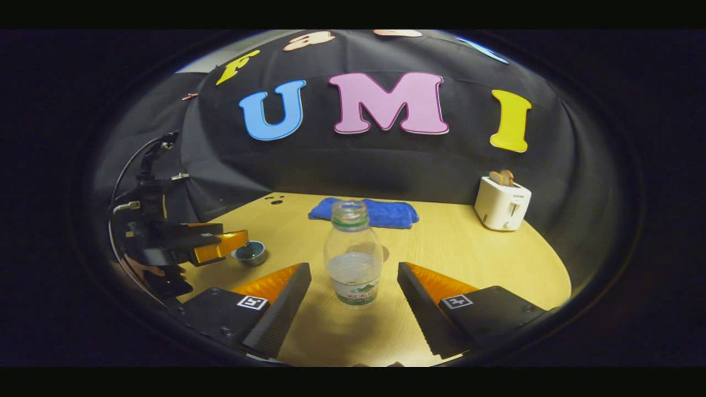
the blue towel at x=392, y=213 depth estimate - 552 mm
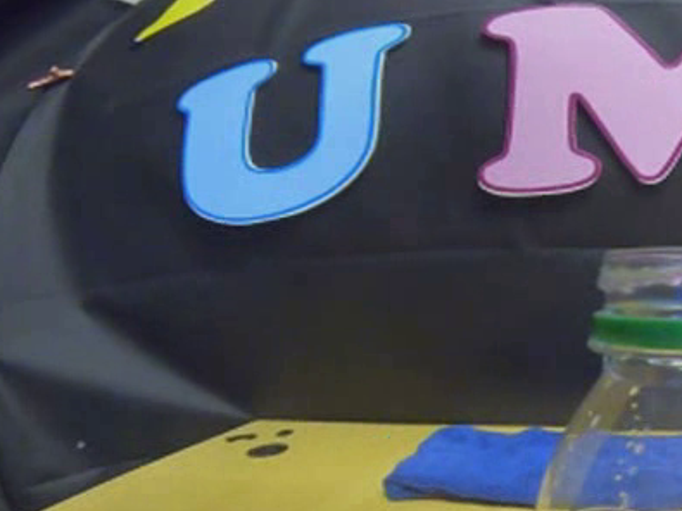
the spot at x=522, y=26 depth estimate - 532 mm
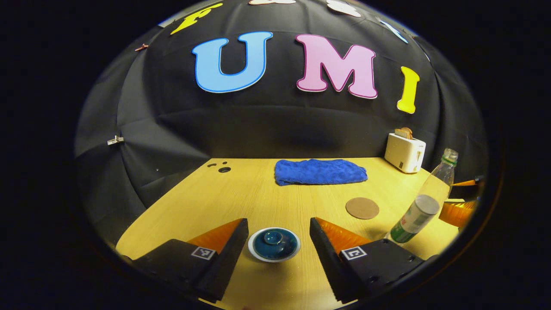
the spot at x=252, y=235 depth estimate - 193 mm
